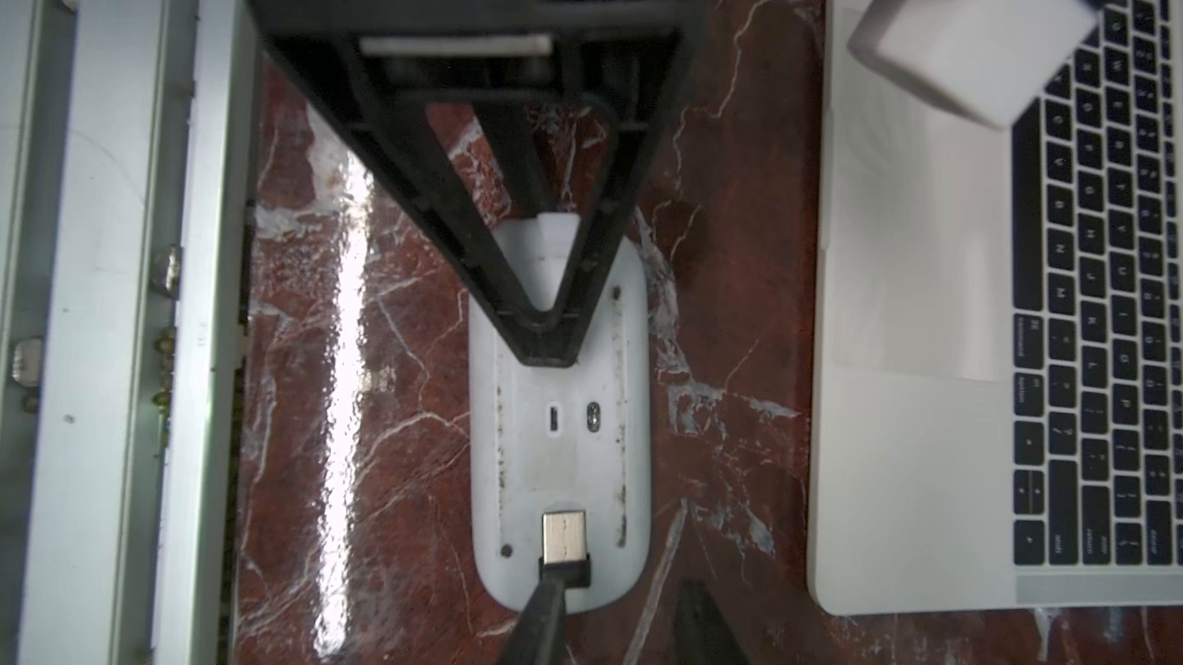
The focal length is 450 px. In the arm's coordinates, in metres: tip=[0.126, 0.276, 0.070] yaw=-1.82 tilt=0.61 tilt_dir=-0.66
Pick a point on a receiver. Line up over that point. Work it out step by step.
Receiver: pixel (551, 539)
Where the gripper would land: (589, 547)
Gap right in the image ≈ -0.011 m
Gap up in the image ≈ 0.002 m
Image right, in the arm's axes = (cos(yaw), sin(yaw)) = (cos(-1.82), sin(-1.82)) = (-0.247, -0.969)
Image up, in the arm's axes = (-sin(yaw), cos(yaw)) = (0.969, -0.247)
Move = gap right * image right + gap up * image up = -0.011 * (-0.247, -0.969) + 0.002 * (0.969, -0.247) = (0.005, 0.010) m
Goal = tip + move = (0.126, 0.276) + (0.005, 0.010) = (0.131, 0.286) m
Length of the move = sqrt(0.005^2 + 0.010^2) = 0.011 m
Lined up before the move (within 0.02 m)? 0.011 < 0.02, so yes
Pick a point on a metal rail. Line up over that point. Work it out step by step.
Metal rail: pixel (113, 368)
Where the gripper would land: (589, 547)
Gap right in the image ≈ -0.133 m
Gap up in the image ≈ 0.047 m
Image right, in the arm's axes = (cos(yaw), sin(yaw)) = (cos(-1.82), sin(-1.82)) = (-0.247, -0.969)
Image up, in the arm's axes = (-sin(yaw), cos(yaw)) = (0.969, -0.247)
Move = gap right * image right + gap up * image up = -0.133 * (-0.247, -0.969) + 0.047 * (0.969, -0.247) = (0.078, 0.117) m
Goal = tip + move = (0.126, 0.276) + (0.078, 0.117) = (0.204, 0.393) m
Length of the move = sqrt(0.078^2 + 0.117^2) = 0.141 m
Lined up before the move (within 0.02 m)? 0.141 >= 0.02, so no
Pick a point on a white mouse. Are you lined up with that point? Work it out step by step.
White mouse: pixel (559, 425)
Where the gripper would land: (589, 547)
Gap right in the image ≈ -0.009 m
Gap up in the image ≈ 0.033 m
Image right, in the arm's axes = (cos(yaw), sin(yaw)) = (cos(-1.82), sin(-1.82)) = (-0.247, -0.969)
Image up, in the arm's axes = (-sin(yaw), cos(yaw)) = (0.969, -0.247)
Move = gap right * image right + gap up * image up = -0.009 * (-0.247, -0.969) + 0.033 * (0.969, -0.247) = (0.034, 0.001) m
Goal = tip + move = (0.126, 0.276) + (0.034, 0.001) = (0.160, 0.277) m
Length of the move = sqrt(0.034^2 + 0.001^2) = 0.034 m
Lined up (within 0.02 m)? 0.034 >= 0.02, so no
